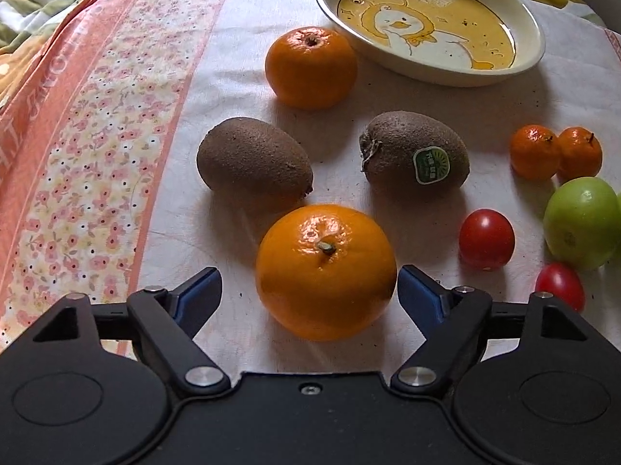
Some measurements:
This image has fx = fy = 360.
### To reach the duck-print dish seen at x=433, y=16, does the plain kiwi seen at x=254, y=164 need to go left or right, judging by the image?
right

### Where is the stickered kiwi seen at x=414, y=156 vertically in the frame compared to the duck-print dish seen at x=433, y=16, up or down?
down

### As the frame is displayed, does the duck-print dish seen at x=433, y=16 sit down or up from the plain kiwi seen at x=254, y=164?
up

### To reach the duck-print dish seen at x=433, y=16, which is stationary, would the plain kiwi seen at x=254, y=164 move closer to the camera or farther from the camera?
farther

### Does sliding the stickered kiwi seen at x=414, y=156 across to the duck-print dish seen at x=433, y=16 bring it closer to the camera or take it farther from the camera?
farther

### Toward which side of the frame must the plain kiwi seen at x=254, y=164 be moved to get to the stickered kiwi seen at x=414, y=156? Say left or right.
right

### In the robot's view, is the plain kiwi seen at x=254, y=164 narrower than 91 mm? True or false?
true

